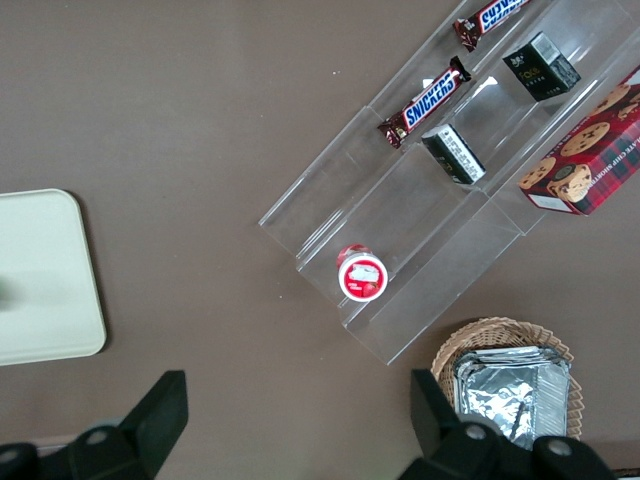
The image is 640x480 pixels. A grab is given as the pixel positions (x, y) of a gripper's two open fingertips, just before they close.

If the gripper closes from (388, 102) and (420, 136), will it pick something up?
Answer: No

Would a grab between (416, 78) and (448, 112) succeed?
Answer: Yes

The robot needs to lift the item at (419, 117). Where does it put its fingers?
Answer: [[417, 85], [438, 113]]

